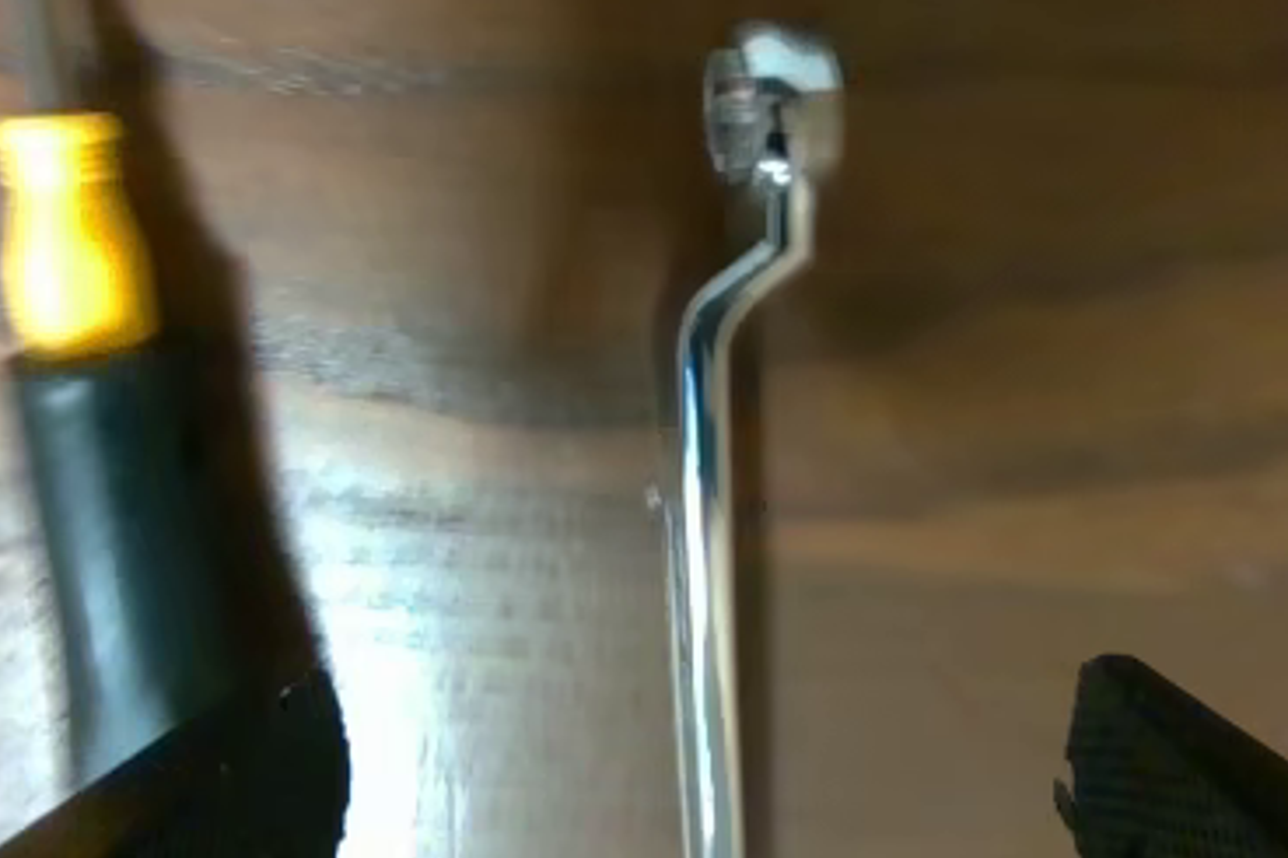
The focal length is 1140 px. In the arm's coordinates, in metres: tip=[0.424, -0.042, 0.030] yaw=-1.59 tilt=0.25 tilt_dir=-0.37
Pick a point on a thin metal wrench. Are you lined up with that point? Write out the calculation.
Thin metal wrench: at (771, 78)
Where the gripper would land: (655, 557)
Gap right in the picture ≈ 0.013 m
Gap up in the picture ≈ 0.056 m
Picture right, in the arm's axes = (cos(yaw), sin(yaw)) = (cos(-1.59), sin(-1.59)) = (-0.019, -1.000)
Picture up, in the arm's axes = (-sin(yaw), cos(yaw)) = (1.000, -0.019)
Move = gap right * picture right + gap up * picture up = 0.013 * (-0.019, -1.000) + 0.056 * (1.000, -0.019) = (0.056, -0.014) m
New position = tip + move = (0.424, -0.042) + (0.056, -0.014) = (0.480, -0.056) m
Length of the move = sqrt(0.056^2 + (-0.014)^2) = 0.058 m
Lined up (within 0.02 m)? 0.058 >= 0.02, so no
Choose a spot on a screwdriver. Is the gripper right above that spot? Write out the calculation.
Screwdriver: at (124, 485)
Where the gripper would land: (655, 557)
Gap right in the picture ≈ -0.054 m
Gap up in the picture ≈ 0.015 m
Picture right, in the arm's axes = (cos(yaw), sin(yaw)) = (cos(-1.59), sin(-1.59)) = (-0.019, -1.000)
Picture up, in the arm's axes = (-sin(yaw), cos(yaw)) = (1.000, -0.019)
Move = gap right * picture right + gap up * picture up = -0.054 * (-0.019, -1.000) + 0.015 * (1.000, -0.019) = (0.016, 0.054) m
New position = tip + move = (0.424, -0.042) + (0.016, 0.054) = (0.440, 0.012) m
Length of the move = sqrt(0.016^2 + 0.054^2) = 0.056 m
Lined up (within 0.02 m)? 0.056 >= 0.02, so no
